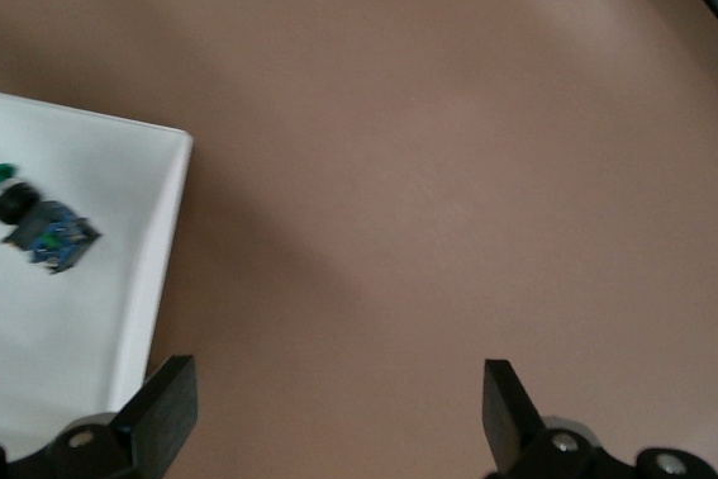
Query: Left of the end effector or right of it, where's the button at (37, 227)? Reply in plain English.
Result: Compared with the jaws, the button at (37, 227) is off to the left.
Query: In gripper-forward terms, how far away is the button at (37, 227) from the tips (millimetres)? Reply in plain English.
Result: Depth-wise, along the approach, the button at (37, 227) lies in front of the fingers by 202 millimeters.
Query: For alignment with the button at (37, 227), how much vertical motion in the tool frame does the gripper need (millimetres)? Reply in plain English.
Result: In the tool frame, the up-or-down offset from the tool line to the button at (37, 227) is 11 millimeters up.
